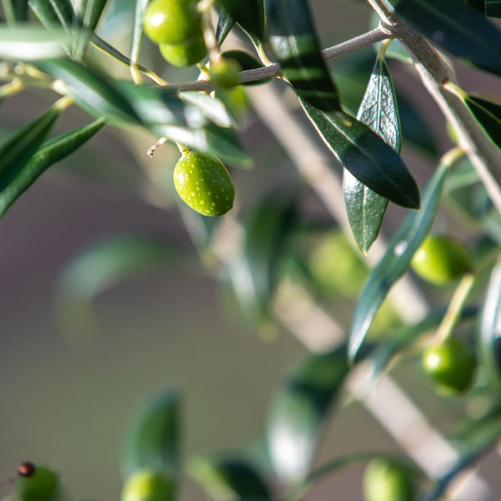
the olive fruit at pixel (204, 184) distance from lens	20.0 cm
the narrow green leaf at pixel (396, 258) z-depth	24.7 cm
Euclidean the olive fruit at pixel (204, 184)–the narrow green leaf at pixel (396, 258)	7.7 cm
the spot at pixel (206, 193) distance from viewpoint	20.0 cm
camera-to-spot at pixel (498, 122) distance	22.0 cm
